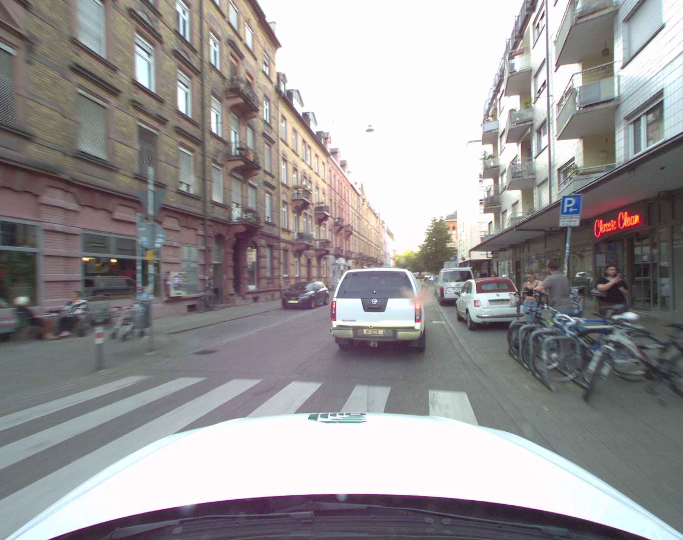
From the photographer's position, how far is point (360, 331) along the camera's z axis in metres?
6.69

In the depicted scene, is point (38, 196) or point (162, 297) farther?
point (162, 297)

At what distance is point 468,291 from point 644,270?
5.68m

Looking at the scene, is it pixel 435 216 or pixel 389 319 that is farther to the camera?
pixel 435 216

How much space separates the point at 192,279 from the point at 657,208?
54.8 feet

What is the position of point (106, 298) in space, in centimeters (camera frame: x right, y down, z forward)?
(-787, 95, 1161)

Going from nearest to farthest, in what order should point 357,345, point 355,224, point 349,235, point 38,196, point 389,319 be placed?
point 389,319 → point 357,345 → point 38,196 → point 349,235 → point 355,224

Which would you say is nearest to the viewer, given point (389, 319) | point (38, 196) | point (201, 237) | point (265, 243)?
point (389, 319)

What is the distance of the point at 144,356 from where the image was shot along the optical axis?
295 inches

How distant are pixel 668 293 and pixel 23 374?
14.6 meters

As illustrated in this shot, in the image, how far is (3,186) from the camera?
8677 millimetres

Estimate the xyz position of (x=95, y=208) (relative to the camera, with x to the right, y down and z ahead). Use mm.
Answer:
(-7968, -1945, 11314)

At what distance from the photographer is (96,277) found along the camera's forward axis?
14.3 meters

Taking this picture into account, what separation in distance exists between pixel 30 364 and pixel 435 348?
26.3 feet

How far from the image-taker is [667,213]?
949cm

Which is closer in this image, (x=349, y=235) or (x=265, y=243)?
(x=265, y=243)

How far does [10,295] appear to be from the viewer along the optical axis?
10838mm

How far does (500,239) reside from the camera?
22.4m

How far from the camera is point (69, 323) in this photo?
938 cm

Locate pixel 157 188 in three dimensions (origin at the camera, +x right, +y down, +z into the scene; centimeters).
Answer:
(-419, -181, 795)

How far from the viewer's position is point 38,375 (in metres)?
5.86

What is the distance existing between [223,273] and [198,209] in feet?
12.5

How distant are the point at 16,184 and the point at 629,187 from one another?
1565 centimetres
